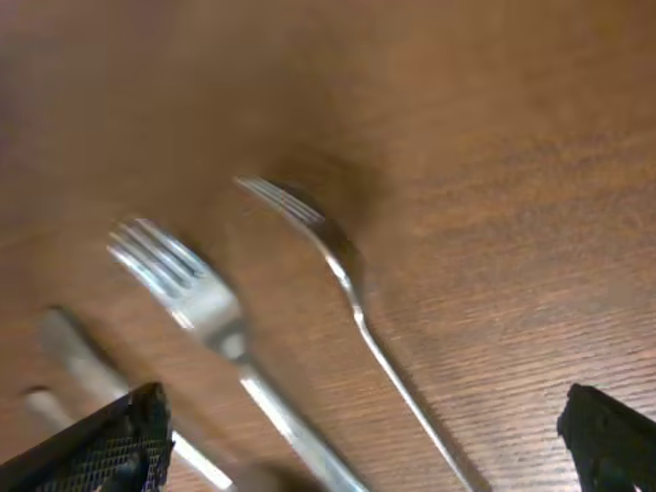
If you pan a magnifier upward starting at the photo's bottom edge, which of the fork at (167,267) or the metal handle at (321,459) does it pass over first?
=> the metal handle
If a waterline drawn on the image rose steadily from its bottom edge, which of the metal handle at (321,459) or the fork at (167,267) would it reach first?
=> the metal handle
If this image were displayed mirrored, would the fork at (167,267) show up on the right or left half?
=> right
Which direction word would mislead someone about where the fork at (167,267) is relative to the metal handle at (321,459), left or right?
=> right
